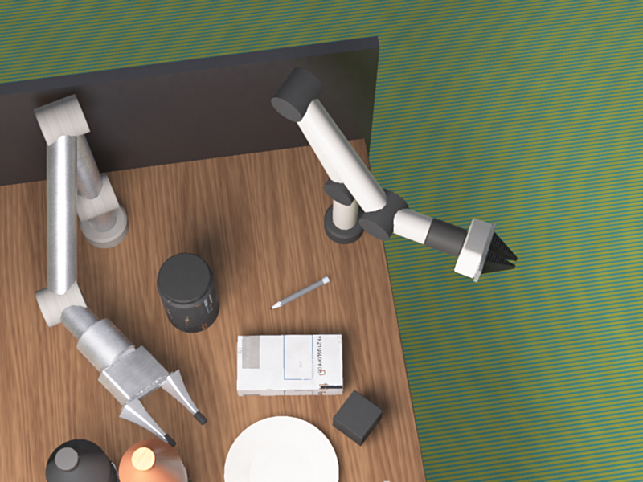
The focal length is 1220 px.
What's the camera-distance offset of the box seen at 289,365 beyond the bottle seen at 152,463? From the camera, the box seen at 289,365 is more distant than the bottle seen at 152,463 by 1.1 ft.
What's the z-distance of the cube seen at 357,418 from the camera? The camera sees the cube seen at 357,418 at a depth of 6.3 ft.
Which of the point at 549,426 or the point at 284,373 is the shorter distance from the camera? From the camera's viewpoint, the closer of the point at 549,426 and the point at 284,373 is the point at 284,373.
I'd like the distance from the camera to the jar seen at 188,292. The estimated depth of the jar seen at 188,292 from the camera is 6.2 ft.
Measure how much further back the point at 489,306 is relative to the point at 182,390. The front-to-back separation from the point at 182,390 back to the point at 489,306 is 2.7 ft.
Is it more than 3 ft from the camera to the point at 247,349? Reply YES or NO. YES.
Estimate the camera's range to the point at 256,345. The z-distance from the camera to the point at 256,345 is 6.5 ft.
Give the depth of the point at 356,28 relative to the camera. From the viewpoint of this photo, the point at 356,28 is 9.7 ft away.
